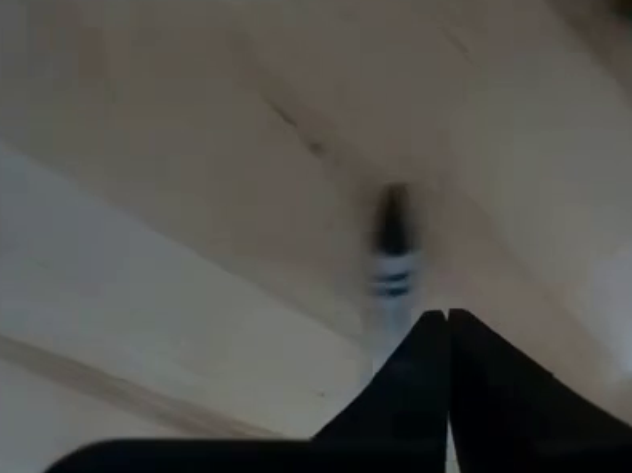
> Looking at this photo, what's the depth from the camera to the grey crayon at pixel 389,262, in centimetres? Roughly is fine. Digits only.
11
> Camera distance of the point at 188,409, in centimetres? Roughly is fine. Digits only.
14
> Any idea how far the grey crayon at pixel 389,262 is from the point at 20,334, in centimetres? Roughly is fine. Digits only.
8
